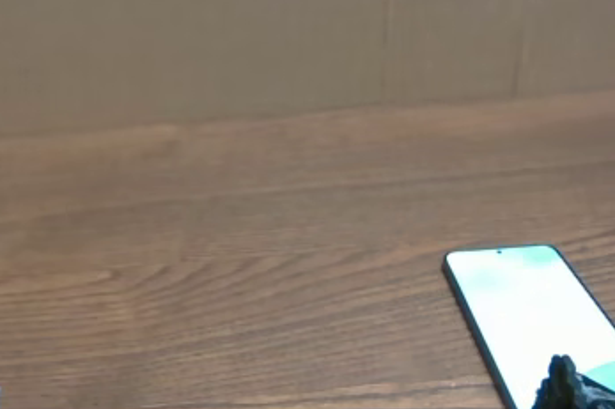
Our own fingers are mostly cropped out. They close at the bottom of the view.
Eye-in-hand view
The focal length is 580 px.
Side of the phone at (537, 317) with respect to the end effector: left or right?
Right
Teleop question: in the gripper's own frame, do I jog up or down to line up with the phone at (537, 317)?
Down
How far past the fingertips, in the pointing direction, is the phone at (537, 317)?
0.19 metres
